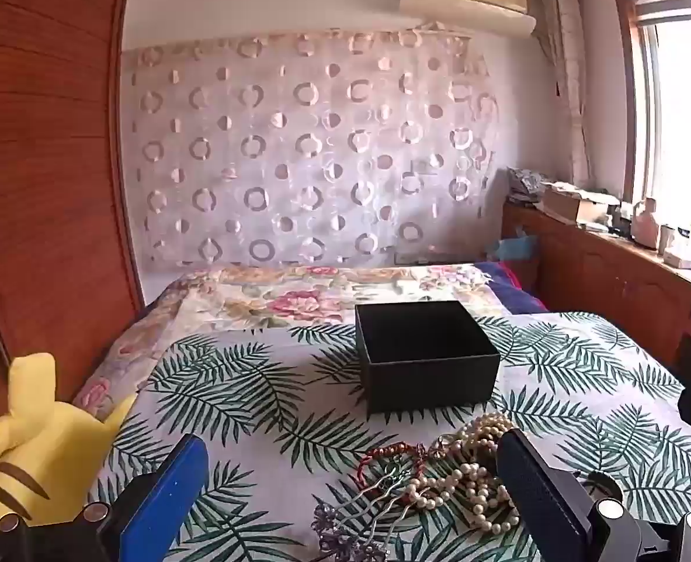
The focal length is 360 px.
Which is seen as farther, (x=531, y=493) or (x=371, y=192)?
(x=371, y=192)

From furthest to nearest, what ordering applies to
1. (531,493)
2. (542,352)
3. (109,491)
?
(542,352), (109,491), (531,493)

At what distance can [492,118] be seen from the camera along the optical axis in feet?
6.739

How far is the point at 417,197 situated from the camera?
2.206m

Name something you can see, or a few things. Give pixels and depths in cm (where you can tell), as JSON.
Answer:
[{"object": "black box", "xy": [427, 354]}, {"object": "leaf-print bedspread", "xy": [249, 404], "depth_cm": 34.1}]

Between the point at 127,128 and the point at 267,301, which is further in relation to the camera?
the point at 127,128

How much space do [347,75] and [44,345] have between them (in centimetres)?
201.0

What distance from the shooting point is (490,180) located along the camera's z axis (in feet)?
7.238

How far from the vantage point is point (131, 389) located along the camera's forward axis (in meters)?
0.686

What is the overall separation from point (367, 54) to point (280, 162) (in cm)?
86.5

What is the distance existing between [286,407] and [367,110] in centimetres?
203.9

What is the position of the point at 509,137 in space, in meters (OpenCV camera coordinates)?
(1.081, -1.003, 2.119)

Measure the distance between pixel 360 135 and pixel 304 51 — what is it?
0.643 m

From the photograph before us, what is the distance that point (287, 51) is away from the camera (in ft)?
5.990

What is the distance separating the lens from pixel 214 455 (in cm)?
27.2

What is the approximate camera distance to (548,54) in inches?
74.13

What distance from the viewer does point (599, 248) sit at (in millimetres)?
1404

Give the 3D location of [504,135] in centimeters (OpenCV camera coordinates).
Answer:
(104.7, -100.7, 211.1)
